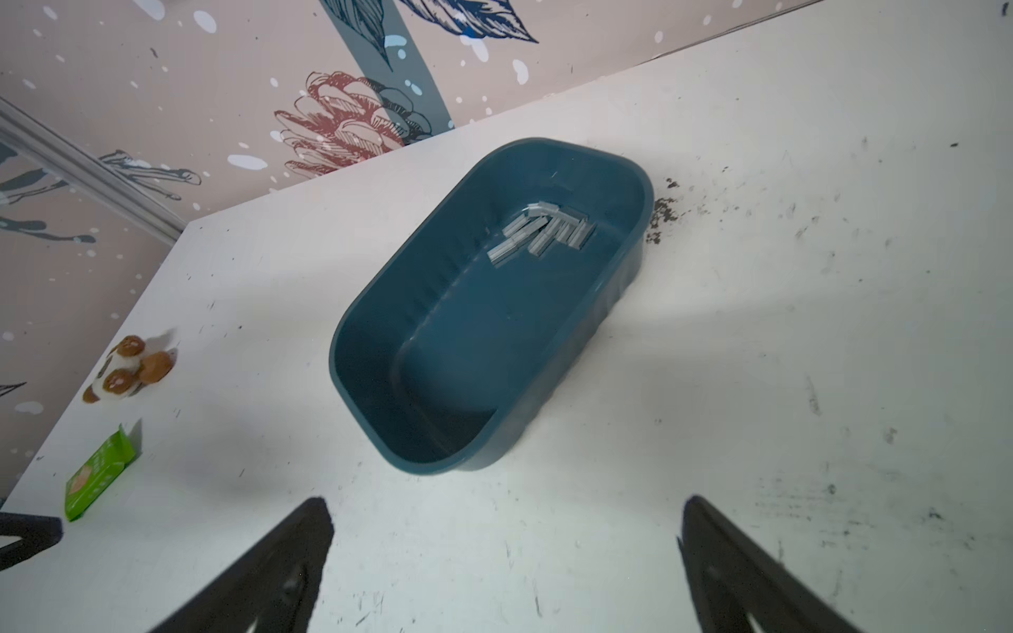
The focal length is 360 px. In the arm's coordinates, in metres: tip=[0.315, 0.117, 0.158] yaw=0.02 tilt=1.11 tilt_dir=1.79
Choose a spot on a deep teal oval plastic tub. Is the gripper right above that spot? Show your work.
Deep teal oval plastic tub: pixel (459, 341)
Going straight down, the gripper lands at: (598, 544)
Error right in the picture ≈ -0.095 m
Error up in the picture ≈ 0.144 m
Picture right, in the arm's axes = (cos(yaw), sin(yaw)) = (cos(0.02), sin(0.02)) = (1.000, 0.020)
Picture up, in the arm's axes = (-sin(yaw), cos(yaw)) = (-0.020, 1.000)
Move = error right * picture right + error up * picture up = -0.095 * (1.000, 0.020) + 0.144 * (-0.020, 1.000) = (-0.098, 0.142) m
Target = tip + move = (0.315, 0.117) + (-0.098, 0.142) = (0.217, 0.259) m
Distance to move = sqrt((-0.098)^2 + 0.142^2) = 0.173 m
Lined up (within 0.02 m)? 0.173 >= 0.02, so no
